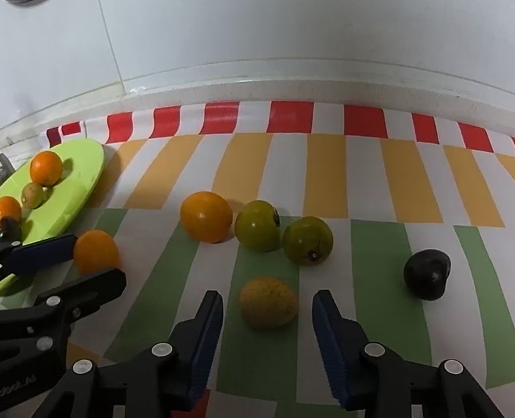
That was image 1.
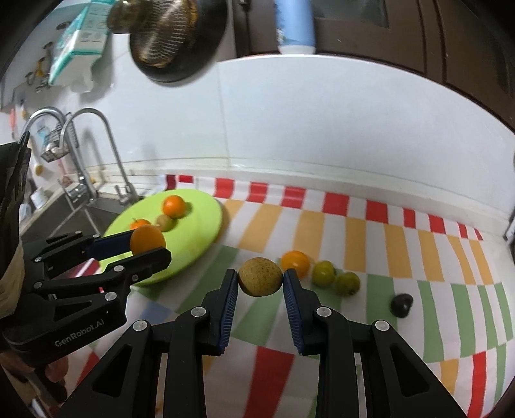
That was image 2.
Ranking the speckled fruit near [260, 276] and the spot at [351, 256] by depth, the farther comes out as the spot at [351, 256].
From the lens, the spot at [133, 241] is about 6 inches away.
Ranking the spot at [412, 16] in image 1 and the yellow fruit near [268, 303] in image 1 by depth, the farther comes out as the spot at [412, 16] in image 1.
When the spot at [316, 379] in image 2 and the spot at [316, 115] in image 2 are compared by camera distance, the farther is the spot at [316, 115] in image 2.
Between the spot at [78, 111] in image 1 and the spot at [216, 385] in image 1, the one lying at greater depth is the spot at [78, 111] in image 1.
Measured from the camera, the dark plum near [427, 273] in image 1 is 5 inches away.
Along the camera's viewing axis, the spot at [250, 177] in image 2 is 14 inches out.
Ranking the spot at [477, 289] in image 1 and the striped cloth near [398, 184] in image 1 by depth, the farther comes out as the striped cloth near [398, 184] in image 1.
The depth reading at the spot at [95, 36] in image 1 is 10 inches.
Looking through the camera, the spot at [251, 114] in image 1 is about 11 inches away.
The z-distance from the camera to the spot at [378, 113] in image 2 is 9 inches.
